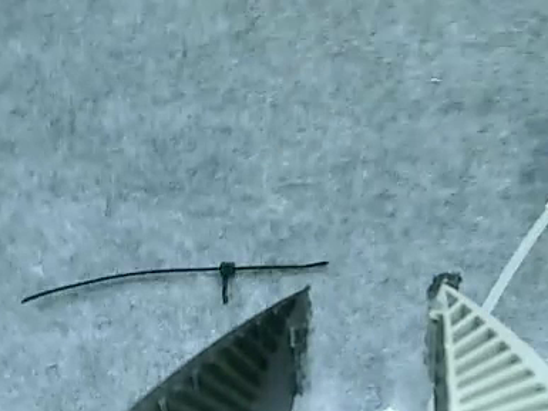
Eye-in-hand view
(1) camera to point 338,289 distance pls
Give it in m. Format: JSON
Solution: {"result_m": 0.21}
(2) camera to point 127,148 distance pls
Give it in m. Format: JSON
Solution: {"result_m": 0.23}
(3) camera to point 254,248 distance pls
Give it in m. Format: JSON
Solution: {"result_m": 0.22}
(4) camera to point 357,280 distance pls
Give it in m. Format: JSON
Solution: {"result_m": 0.21}
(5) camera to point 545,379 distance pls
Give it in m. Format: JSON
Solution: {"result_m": 0.10}
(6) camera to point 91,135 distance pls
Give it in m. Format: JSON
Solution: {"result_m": 0.24}
